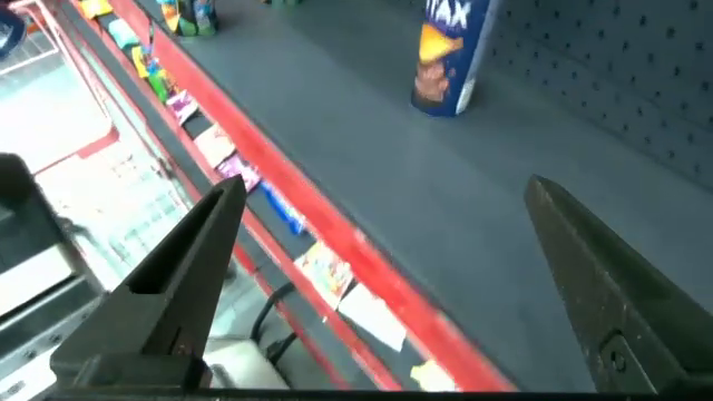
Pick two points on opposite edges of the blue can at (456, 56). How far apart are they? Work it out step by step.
Physical size ≈ 5.8 cm
Endpoints: (419, 50), (481, 61)
Apparent size = √((481 - 419)² + (61 - 50)²) = 63 px
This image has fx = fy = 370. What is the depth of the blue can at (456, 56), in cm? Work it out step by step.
Depth = focal length · physical size / apparent size = 370 · 5.8 / 63 = 34.1 cm
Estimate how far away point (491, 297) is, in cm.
29.9
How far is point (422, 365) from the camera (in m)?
0.661
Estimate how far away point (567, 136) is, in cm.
39.8
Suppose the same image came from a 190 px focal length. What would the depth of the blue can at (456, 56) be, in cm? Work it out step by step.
Depth = focal length · physical size / apparent size = 190 · 5.8 / 63 = 17.5 cm
